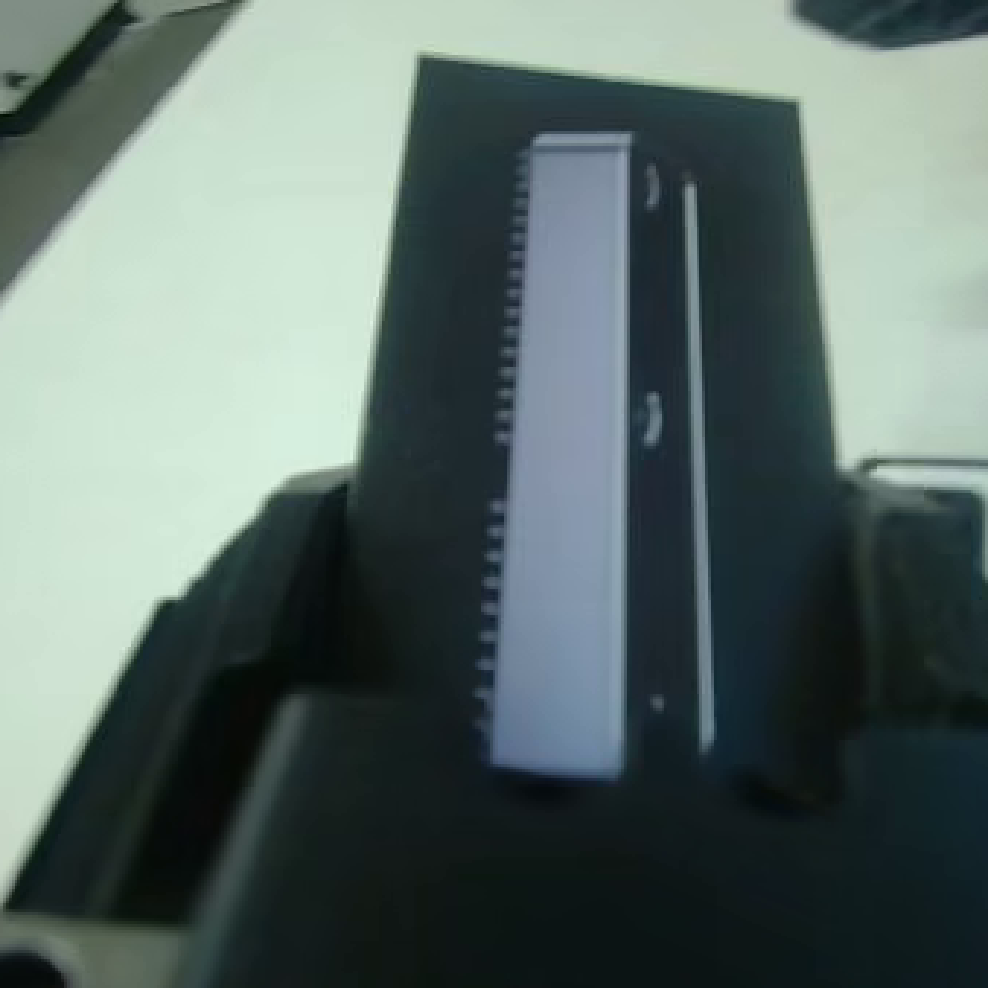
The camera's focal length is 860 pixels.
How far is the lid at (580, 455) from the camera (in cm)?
9.3
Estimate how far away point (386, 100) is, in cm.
50.6
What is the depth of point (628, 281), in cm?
10.7
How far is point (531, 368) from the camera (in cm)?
10.1
